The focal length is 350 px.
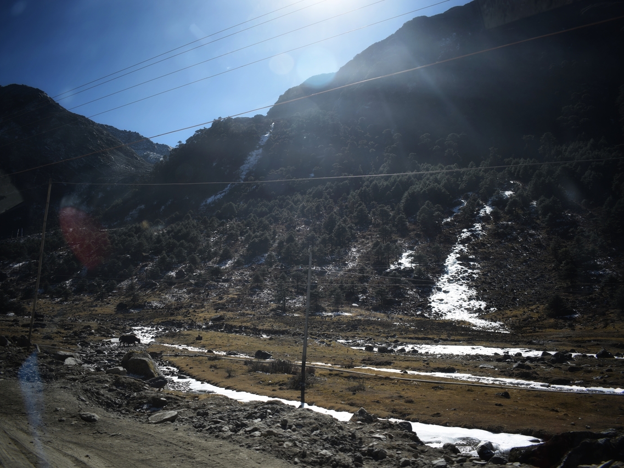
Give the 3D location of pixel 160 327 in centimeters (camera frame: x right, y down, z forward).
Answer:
(-2580, 1593, 5803)

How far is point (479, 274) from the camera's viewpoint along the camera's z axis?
73.2m

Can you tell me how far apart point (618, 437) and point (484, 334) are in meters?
48.5

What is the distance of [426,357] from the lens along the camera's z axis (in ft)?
133

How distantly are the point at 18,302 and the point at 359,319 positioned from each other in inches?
2738

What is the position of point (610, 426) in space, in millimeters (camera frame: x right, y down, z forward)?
(14125, 9124, 16696)

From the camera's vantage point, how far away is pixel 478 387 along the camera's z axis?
26.2 metres

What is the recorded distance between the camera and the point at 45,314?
61972 mm

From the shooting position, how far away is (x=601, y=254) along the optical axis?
67868 mm

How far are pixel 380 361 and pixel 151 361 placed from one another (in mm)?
23078

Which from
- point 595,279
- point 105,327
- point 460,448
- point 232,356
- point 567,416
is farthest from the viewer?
point 595,279

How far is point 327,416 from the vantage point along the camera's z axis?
1248 cm

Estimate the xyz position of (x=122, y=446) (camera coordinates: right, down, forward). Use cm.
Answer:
(-525, 589, 940)

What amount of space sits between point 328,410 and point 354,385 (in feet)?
23.4

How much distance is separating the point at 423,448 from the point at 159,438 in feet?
26.9

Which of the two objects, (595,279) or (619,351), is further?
(595,279)

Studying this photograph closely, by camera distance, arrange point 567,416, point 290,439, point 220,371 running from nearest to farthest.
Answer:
point 290,439 < point 567,416 < point 220,371

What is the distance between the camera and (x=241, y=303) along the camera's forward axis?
74.4 m

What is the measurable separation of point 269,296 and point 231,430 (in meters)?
66.4

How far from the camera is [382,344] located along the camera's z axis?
158ft

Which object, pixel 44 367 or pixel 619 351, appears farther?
pixel 619 351

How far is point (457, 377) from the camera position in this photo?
30.2 meters

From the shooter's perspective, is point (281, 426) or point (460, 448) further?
point (460, 448)
